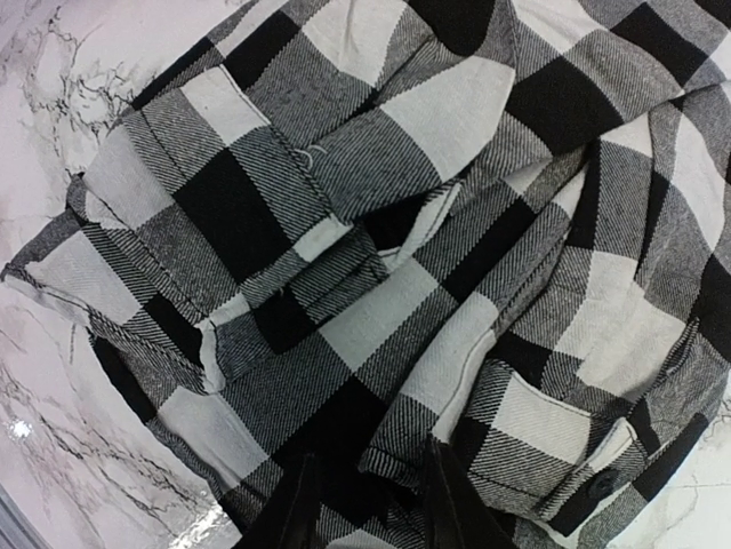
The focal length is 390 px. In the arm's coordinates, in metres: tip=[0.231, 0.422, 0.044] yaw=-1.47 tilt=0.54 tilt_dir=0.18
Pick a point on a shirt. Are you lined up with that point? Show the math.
Shirt: pixel (377, 228)
Going straight down, the gripper lands at: (361, 456)
Gap right in the picture ~ 0.005 m
Gap up in the picture ~ 0.066 m
Picture right, in the arm's axes = (cos(yaw), sin(yaw)) = (cos(-1.47), sin(-1.47)) = (0.101, -0.995)
Picture up, in the arm's axes = (-sin(yaw), cos(yaw)) = (0.995, 0.101)
Move = gap right * picture right + gap up * picture up = 0.005 * (0.101, -0.995) + 0.066 * (0.995, 0.101) = (0.066, 0.002) m
New position = tip + move = (0.231, 0.422) + (0.066, 0.002) = (0.297, 0.424) m
Length of the move = sqrt(0.066**2 + 0.002**2) = 0.066 m
Lined up (within 0.02 m)? 0.066 >= 0.02, so no
